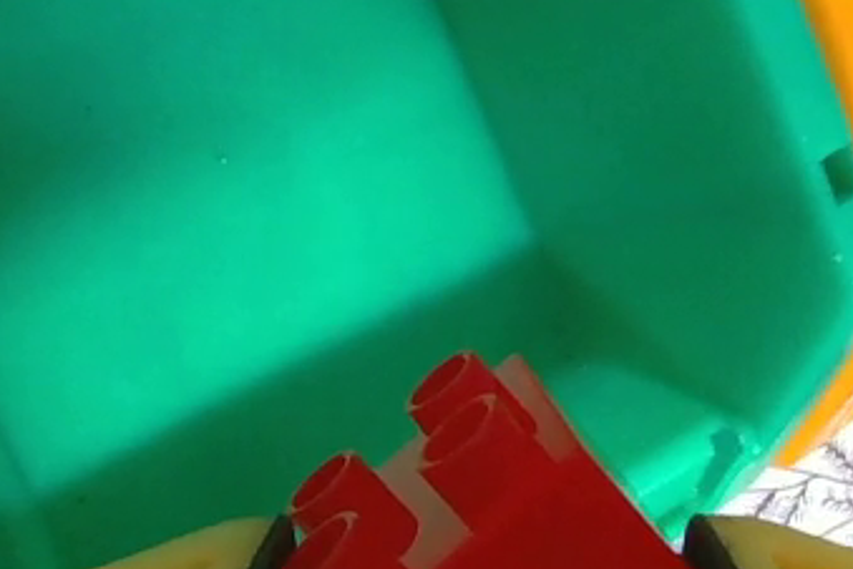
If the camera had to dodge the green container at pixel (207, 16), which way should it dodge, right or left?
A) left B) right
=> B
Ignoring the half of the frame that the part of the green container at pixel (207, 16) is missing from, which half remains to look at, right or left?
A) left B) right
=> A
